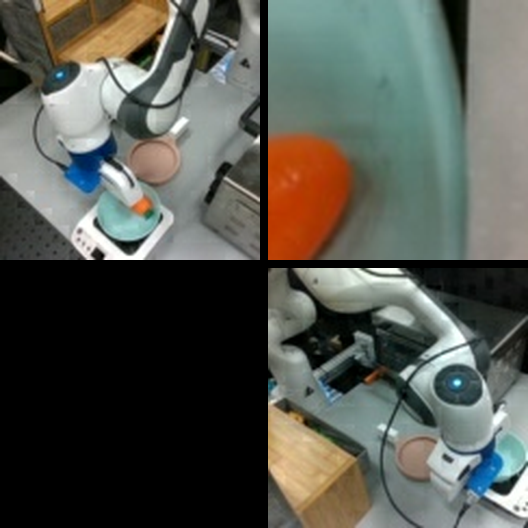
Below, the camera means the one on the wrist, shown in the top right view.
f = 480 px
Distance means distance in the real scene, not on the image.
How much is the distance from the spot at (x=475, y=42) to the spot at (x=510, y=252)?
4.2 centimeters.
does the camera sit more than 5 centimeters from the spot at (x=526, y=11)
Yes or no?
Yes.
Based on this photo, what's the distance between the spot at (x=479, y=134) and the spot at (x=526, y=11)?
2.3 centimeters.
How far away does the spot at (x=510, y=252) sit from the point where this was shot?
9.6 centimeters.
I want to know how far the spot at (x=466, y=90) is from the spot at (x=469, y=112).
0.4 centimeters.
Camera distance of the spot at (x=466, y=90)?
8.9 centimeters.
